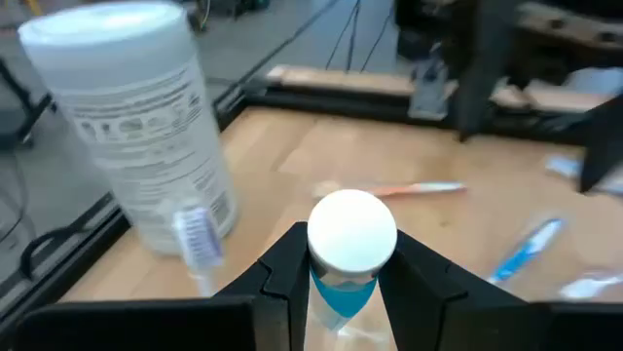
Input: What's the range from the camera to point column 523, row 29? Tell me briefly.
Output: About 6.2 inches.
Input: What's the depth of the small blue toothpaste tube at pixel column 348, row 255 in this frame? Tell me briefly.
Output: About 2.9 inches.
Input: Say the depth of point column 366, row 189. Answer in a sentence.
Output: The camera is 15.1 inches from point column 366, row 189.
Input: Estimate how far the small blue toothpaste tube at pixel column 348, row 255 lies from point column 371, row 326 in the physical scene. Tell me briefly.
Output: Estimated: 8.5 inches.
Input: How far off is point column 84, row 286 from whoever took this picture? Answer in a sentence.
Output: That's 11.8 inches.
Input: Which one's nearer, point column 185, row 120 or point column 306, row 203? Answer in a sentence.
Output: Pretty sure it's point column 185, row 120.
Input: distance between point column 366, row 189 and point column 74, row 176? Tell me briefly.
Output: Estimated: 80.6 inches.
